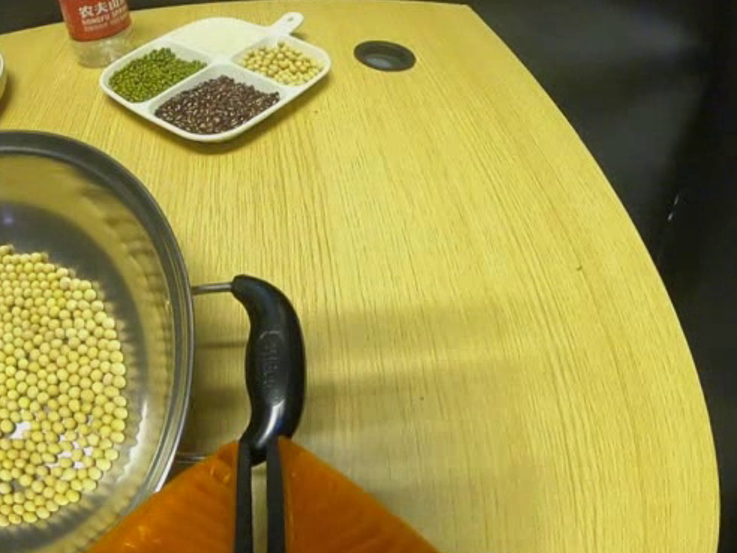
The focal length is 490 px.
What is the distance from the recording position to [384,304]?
25.5cm

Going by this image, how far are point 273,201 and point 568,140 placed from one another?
0.247m

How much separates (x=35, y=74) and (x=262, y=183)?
29.7 cm

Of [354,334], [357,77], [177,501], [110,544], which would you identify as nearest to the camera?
[110,544]

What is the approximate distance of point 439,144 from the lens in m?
0.333

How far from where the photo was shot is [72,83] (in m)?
0.340

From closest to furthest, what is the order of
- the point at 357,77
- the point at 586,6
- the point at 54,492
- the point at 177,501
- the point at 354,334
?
the point at 177,501 → the point at 54,492 → the point at 354,334 → the point at 357,77 → the point at 586,6

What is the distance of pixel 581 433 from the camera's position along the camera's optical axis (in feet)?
0.744

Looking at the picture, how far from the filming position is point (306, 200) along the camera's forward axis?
0.946ft

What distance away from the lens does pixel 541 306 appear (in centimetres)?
26.7

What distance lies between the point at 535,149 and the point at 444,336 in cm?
19.4

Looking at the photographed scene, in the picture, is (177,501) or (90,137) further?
(90,137)

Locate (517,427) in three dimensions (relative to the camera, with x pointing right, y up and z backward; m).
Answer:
(0.079, -0.085, -0.225)

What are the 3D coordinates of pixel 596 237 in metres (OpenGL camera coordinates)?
(0.158, 0.027, -0.303)

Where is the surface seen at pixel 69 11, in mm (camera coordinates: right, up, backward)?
(-241, 262, -294)

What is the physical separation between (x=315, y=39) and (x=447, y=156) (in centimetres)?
19.9

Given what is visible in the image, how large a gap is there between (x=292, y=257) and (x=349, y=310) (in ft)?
0.157

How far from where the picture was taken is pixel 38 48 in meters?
0.370

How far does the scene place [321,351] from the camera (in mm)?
235

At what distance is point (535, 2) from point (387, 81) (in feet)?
0.957

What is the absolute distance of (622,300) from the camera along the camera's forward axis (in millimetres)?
277

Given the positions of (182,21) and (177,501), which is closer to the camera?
(177,501)

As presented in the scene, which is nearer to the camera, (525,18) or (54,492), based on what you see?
(54,492)
